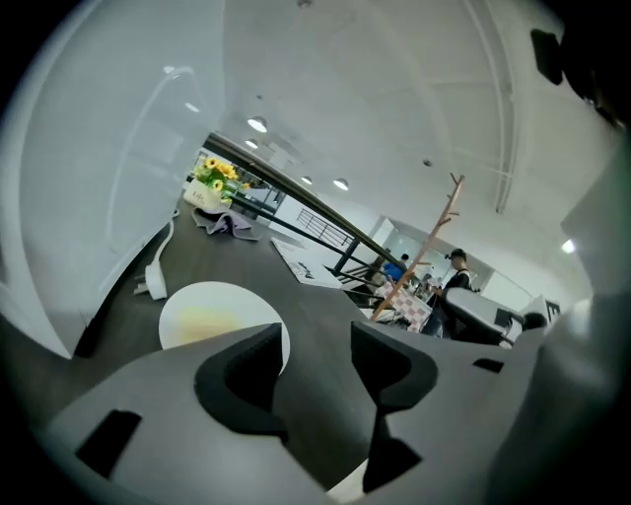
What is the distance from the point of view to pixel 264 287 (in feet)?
0.927

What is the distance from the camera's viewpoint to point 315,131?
12.276 ft

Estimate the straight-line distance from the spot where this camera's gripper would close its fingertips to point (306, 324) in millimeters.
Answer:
165

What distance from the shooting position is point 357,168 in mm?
4590

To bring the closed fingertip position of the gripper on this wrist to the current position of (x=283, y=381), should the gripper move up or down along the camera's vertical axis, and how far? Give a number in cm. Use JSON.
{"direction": "down", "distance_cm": 9.1}

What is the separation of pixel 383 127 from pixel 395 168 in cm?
135.1

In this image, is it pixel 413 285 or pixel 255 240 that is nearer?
pixel 255 240

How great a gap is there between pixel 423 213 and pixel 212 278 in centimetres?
441.2

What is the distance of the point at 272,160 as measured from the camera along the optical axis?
5359 millimetres

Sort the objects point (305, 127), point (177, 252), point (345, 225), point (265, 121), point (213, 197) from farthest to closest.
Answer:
point (305, 127), point (265, 121), point (345, 225), point (213, 197), point (177, 252)

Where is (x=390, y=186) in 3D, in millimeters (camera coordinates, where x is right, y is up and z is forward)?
(2293, 2009, 4007)

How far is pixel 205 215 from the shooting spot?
38.1 centimetres

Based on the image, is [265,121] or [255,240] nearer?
[255,240]

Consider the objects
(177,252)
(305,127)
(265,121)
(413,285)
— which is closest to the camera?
(177,252)

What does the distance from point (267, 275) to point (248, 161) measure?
611 mm

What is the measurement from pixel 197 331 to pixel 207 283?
0.076 metres

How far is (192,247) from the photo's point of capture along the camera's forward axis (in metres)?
0.241

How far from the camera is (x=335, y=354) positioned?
22.3 centimetres

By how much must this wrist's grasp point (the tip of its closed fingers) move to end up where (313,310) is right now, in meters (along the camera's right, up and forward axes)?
(-0.012, -0.069, 0.200)

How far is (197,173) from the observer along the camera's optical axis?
0.355 meters

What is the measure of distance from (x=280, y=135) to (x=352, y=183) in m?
3.236

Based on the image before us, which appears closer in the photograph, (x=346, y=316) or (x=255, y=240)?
(x=346, y=316)

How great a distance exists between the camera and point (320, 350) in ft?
0.701

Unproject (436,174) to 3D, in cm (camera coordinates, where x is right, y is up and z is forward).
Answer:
(296.8, 194.4, 280.7)

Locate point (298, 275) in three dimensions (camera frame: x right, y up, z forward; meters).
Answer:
(-0.044, -0.060, 0.395)

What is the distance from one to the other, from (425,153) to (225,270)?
4097mm

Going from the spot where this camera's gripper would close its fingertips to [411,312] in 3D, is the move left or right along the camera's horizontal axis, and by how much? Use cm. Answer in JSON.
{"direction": "right", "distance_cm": 106.1}
